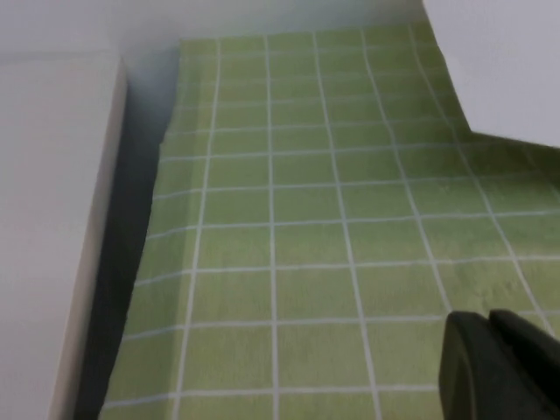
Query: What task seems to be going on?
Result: Unclear; no object is being handled
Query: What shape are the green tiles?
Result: Square or rectangular
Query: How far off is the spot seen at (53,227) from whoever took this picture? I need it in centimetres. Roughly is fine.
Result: About 36 cm from the camera.
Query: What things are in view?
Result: A green surface with a grid of pale lines, pale flat-looking objects at the left and upper right, and a dark gripper part at the lower right.
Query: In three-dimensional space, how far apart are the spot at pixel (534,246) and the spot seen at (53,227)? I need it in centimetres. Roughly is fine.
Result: Somewhere around 31 cm.
